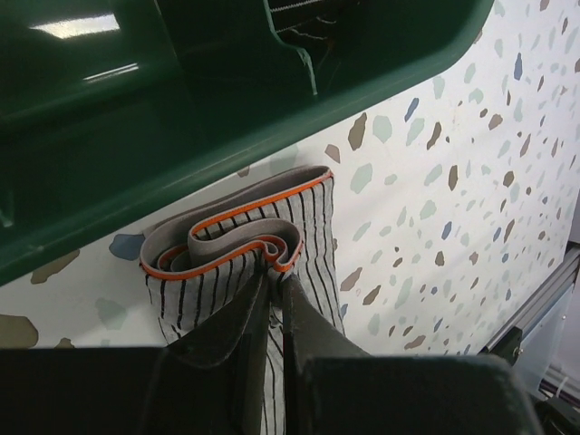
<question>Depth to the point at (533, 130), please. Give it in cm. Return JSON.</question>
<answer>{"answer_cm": 32.6}</answer>
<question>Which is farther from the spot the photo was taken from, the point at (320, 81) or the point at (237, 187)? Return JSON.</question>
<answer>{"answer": "point at (237, 187)"}</answer>
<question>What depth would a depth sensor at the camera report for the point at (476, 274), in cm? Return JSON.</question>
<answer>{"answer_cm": 35.1}</answer>
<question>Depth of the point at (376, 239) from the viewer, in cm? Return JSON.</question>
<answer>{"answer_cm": 23.6}</answer>
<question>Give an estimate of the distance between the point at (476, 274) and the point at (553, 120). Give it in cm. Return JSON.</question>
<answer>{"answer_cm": 17.0}</answer>
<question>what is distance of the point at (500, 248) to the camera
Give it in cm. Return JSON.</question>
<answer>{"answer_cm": 36.9}</answer>
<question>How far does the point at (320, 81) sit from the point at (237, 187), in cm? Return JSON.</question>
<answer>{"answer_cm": 8.7}</answer>
